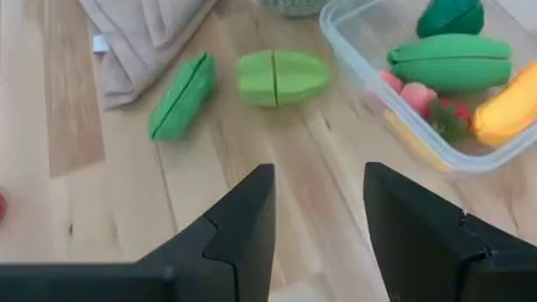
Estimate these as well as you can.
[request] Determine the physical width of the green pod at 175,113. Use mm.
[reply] roughly 30 mm
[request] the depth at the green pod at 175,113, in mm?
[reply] roughly 319 mm
